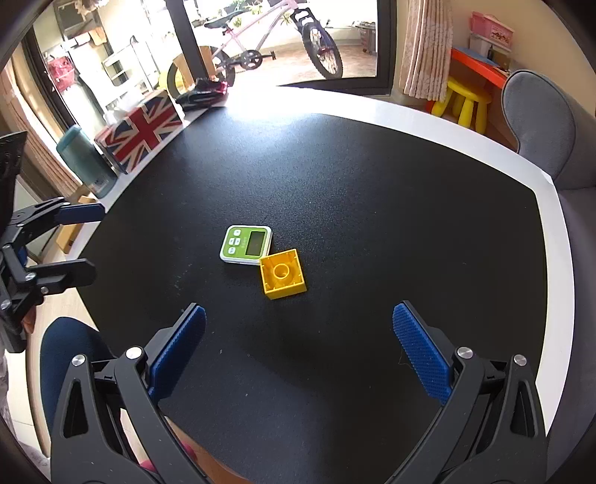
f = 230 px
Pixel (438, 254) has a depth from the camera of 0.188 metres.
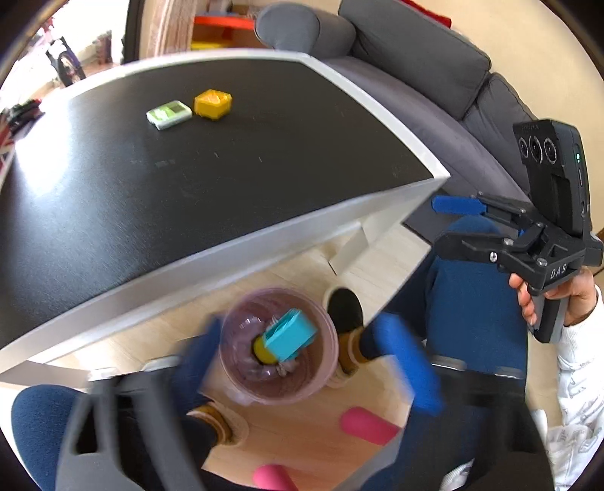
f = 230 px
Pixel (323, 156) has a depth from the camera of 0.242 metres.
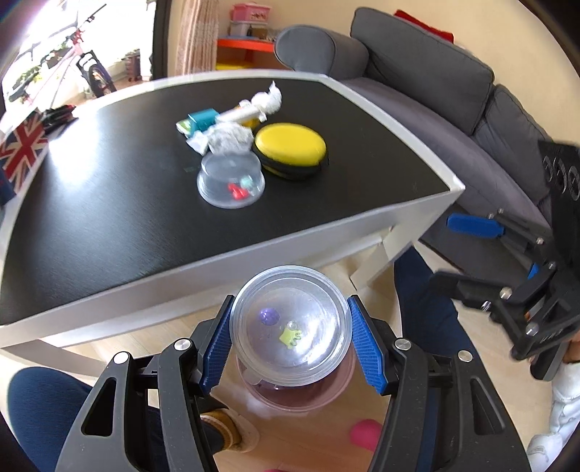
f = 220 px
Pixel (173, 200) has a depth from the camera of 0.169 metres.
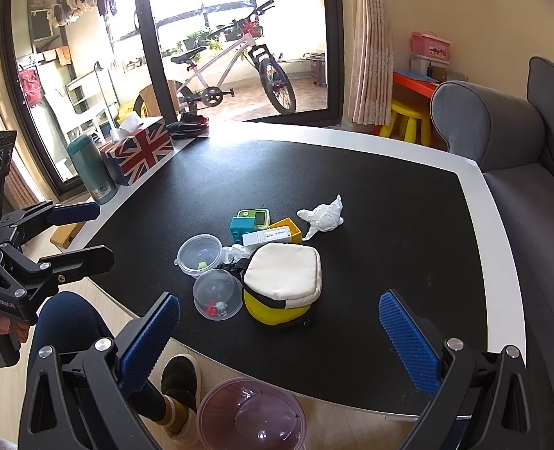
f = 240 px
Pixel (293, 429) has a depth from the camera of 0.438 metres.
